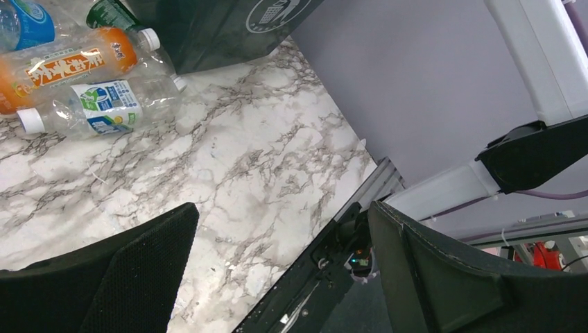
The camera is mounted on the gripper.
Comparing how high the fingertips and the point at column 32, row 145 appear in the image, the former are lower.
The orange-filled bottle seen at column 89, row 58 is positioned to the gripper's left.
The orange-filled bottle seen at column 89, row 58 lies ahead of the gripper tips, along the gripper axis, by 11 inches.
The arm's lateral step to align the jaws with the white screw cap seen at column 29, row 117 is 12 inches left.
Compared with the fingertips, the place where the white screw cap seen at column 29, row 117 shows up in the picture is higher.
